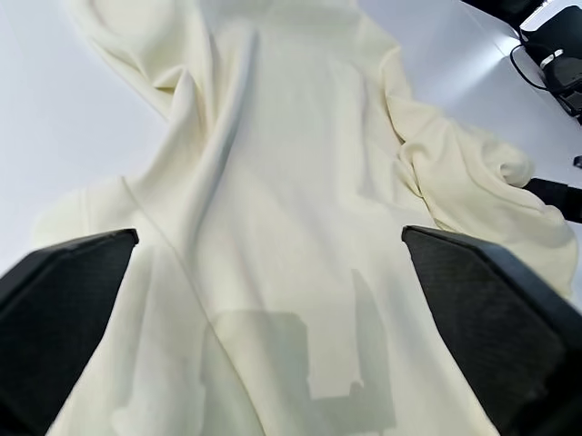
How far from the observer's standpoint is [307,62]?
26.2cm

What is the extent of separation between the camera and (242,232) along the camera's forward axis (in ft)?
0.50

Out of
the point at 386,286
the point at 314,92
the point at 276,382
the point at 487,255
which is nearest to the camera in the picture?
the point at 487,255

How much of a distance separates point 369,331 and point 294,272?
55mm

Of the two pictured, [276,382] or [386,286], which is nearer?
[276,382]

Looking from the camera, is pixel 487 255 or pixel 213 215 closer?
pixel 487 255

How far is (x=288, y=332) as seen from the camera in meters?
0.14

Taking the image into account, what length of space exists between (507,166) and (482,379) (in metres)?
0.23

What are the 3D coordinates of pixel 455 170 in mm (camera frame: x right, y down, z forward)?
(137, -51, 230)

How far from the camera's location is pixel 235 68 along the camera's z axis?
208mm

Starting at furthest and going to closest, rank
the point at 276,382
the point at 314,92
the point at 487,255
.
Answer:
the point at 314,92 > the point at 276,382 > the point at 487,255

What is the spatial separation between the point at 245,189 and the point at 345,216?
0.07m

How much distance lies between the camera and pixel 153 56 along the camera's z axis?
7.09 inches

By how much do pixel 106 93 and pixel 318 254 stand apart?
0.15m

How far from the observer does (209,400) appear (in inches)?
4.42

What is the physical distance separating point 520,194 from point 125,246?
0.860ft

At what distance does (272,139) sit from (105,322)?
15.4 cm

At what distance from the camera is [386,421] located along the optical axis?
138 millimetres

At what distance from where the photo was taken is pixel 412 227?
0.313ft

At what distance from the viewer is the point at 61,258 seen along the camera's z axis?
66mm

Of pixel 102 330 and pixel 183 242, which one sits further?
pixel 183 242

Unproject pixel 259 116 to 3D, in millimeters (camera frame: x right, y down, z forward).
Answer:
(-23, -84, 201)

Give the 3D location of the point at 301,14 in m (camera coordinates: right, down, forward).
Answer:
(0.011, -0.233, 0.295)
